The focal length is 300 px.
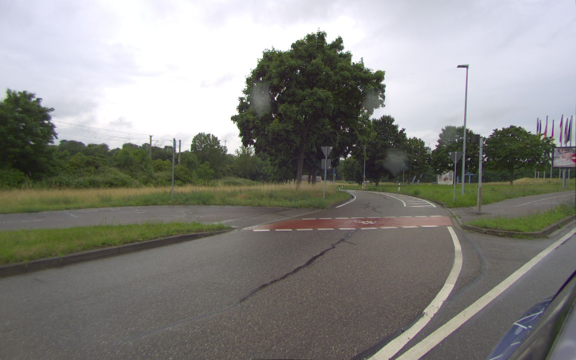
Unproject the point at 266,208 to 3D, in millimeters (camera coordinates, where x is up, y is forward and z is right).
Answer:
(-1525, 14572, -855)

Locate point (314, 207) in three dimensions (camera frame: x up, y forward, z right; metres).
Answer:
(-1.59, 16.04, 1.63)

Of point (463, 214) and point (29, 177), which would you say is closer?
point (463, 214)

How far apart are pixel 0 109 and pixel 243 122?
3379cm

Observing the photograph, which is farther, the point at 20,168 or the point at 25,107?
the point at 20,168

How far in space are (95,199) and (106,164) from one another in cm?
3912

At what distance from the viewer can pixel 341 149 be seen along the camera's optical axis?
32283 mm

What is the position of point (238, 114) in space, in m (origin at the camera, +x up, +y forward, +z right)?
(4.26, 21.27, -3.29)

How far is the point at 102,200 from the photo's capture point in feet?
46.7

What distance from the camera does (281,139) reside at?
18.4m

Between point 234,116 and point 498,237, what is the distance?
17865 millimetres

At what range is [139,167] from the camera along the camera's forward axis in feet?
184

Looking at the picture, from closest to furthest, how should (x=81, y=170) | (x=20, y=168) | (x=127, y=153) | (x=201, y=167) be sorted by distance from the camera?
(x=20, y=168) < (x=81, y=170) < (x=127, y=153) < (x=201, y=167)

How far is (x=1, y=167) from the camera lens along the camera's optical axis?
3268cm

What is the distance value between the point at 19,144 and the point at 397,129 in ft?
202

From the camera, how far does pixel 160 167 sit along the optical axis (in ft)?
204

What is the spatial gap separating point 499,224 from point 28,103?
144 feet

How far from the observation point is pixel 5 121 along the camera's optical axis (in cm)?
3254

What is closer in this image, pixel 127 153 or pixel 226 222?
pixel 226 222

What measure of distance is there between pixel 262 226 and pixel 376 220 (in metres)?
4.22

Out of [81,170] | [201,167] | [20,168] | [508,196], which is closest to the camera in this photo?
[508,196]

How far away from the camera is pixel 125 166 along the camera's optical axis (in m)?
52.1

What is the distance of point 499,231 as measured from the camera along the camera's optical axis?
7.96m
